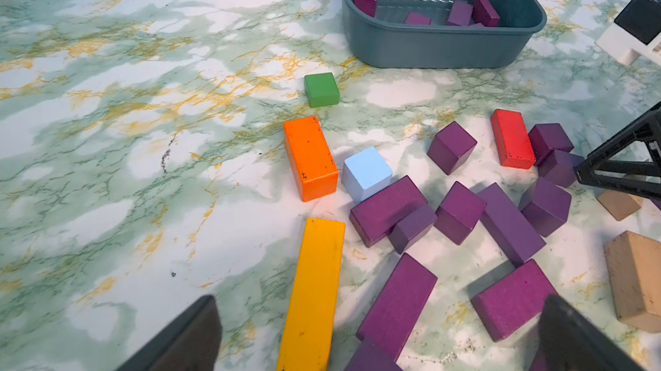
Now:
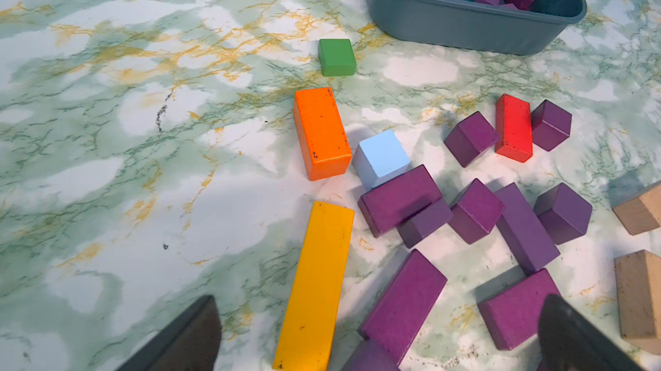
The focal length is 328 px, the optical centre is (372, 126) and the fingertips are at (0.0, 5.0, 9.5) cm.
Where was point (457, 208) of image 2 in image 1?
[442, 211]
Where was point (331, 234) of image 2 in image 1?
[324, 247]
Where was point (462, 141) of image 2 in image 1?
[442, 150]
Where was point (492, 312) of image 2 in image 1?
[483, 305]
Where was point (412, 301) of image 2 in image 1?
[405, 301]
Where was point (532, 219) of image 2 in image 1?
[516, 215]
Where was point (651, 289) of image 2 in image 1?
[637, 266]
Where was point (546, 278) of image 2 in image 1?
[534, 267]
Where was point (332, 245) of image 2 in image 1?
[325, 257]
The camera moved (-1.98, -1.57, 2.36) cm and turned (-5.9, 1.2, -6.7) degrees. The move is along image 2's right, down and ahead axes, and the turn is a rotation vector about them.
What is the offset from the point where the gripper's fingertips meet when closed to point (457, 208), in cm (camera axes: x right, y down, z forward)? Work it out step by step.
Match in image 1: (442, 211)
Lens distortion: small
Without the rotation = (442, 211) rotated by (5.9, -1.2, 6.7) degrees = (425, 183)
Disparity in x = 425 - 457 = -32 px
Pixels from centre = 425 - 372 = 53 px
Depth = (focal length * move right - pixels from centre * move ahead) / disparity = (328 * (-1.98) - 53 * 2.36) / (-32) = (-649.44 - 125.08) / (-32) = -774.52 / (-32) = 24.2 cm
Right of the camera ~ 6.3 cm
Down from the camera ~ 5.7 cm
From the fingertips = (right, down, depth) - fingertips = (6.3, 5.7, 24.2) - (0.0, 5.0, 9.5) = (6.3, 0.7, 14.7) cm
Would closing now pinch that exact spot? no
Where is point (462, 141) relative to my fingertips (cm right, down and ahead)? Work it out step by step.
Match in image 1: (442, 150)
Lens distortion: small
Without the rotation = (442, 150) rotated by (5.9, -1.2, 6.7) degrees = (433, 124)
Disparity in x = 433 - 462 = -29 px
Pixels from centre = 433 - 372 = 61 px
Depth = (focal length * move right - pixels from centre * move ahead) / disparity = (328 * (-1.98) - 61 * 2.36) / (-29) = (-649.44 - 143.96) / (-29) = -793.4 / (-29) = 27.4 cm
Right of the camera = (x - centre x) * depth / focal length = (462 - 372) * 27.4 / 328 = 7.5 cm
Down from the camera = (y - centre y) * depth / focal length = (141 - 126) * 27.4 / 328 = 1.3 cm
From the fingertips = (right, down, depth) - fingertips = (7.5, 1.3, 27.4) - (0.0, 5.0, 9.5) = (7.5, -3.7, 17.9) cm
Would closing now pinch that exact spot? no
